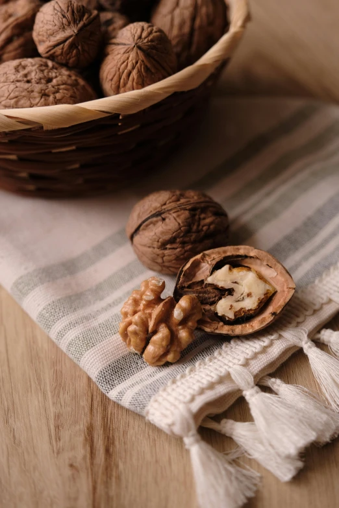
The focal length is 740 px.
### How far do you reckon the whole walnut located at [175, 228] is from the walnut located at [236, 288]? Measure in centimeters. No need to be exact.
Around 3cm

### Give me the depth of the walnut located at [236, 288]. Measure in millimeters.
Around 268mm

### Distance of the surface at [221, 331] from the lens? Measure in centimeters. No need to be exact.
Around 26cm

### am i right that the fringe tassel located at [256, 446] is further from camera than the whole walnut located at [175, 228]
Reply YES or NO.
NO

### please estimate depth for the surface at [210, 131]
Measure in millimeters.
Around 359mm

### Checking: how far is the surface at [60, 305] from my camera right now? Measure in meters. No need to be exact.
Around 0.28m

